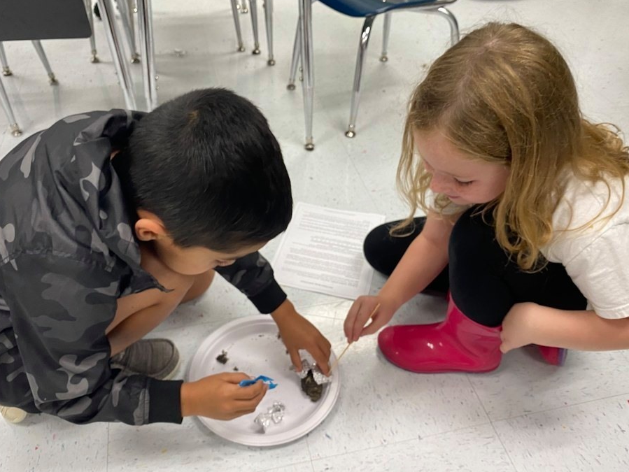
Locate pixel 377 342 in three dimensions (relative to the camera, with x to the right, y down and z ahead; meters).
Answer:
(0.13, 0.21, 1.06)

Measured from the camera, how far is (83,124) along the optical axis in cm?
66

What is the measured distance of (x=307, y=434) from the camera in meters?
0.92

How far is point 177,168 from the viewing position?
0.58m

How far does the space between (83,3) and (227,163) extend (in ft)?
2.85

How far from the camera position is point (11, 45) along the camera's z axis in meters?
1.97

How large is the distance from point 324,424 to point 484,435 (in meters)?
0.28

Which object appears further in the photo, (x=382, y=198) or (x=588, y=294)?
(x=382, y=198)

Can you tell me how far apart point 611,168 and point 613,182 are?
22mm

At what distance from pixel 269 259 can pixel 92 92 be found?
984 millimetres

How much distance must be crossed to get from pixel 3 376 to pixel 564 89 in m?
0.89

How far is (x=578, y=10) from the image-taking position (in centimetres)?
230

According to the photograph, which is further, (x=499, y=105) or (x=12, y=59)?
(x=12, y=59)

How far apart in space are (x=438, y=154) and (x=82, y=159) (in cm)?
45

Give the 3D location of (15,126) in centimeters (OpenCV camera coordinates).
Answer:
(-89, -32, 156)

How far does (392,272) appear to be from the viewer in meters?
1.10

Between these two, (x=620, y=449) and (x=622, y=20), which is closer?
(x=620, y=449)

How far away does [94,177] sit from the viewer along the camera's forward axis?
606mm

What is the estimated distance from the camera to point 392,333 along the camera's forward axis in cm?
104

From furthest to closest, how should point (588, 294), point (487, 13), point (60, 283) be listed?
point (487, 13)
point (588, 294)
point (60, 283)

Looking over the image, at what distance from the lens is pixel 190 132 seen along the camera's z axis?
58 centimetres

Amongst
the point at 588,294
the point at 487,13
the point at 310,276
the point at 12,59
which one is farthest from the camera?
the point at 487,13

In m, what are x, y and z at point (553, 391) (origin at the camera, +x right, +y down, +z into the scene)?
(0.44, 0.29, 0.99)
